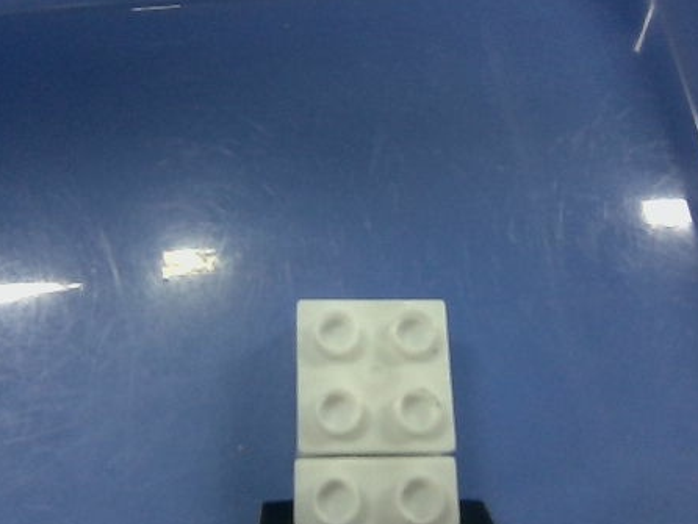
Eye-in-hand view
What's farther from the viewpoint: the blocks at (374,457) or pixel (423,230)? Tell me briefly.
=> pixel (423,230)
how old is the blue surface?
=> Can't tell its age from a photo.
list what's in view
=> Two white toy bricks with round studs, a shiny blue surface with light reflections, and some dark bits at the bottom edge that are likely the gripper.
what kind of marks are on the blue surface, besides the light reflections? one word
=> Scratches
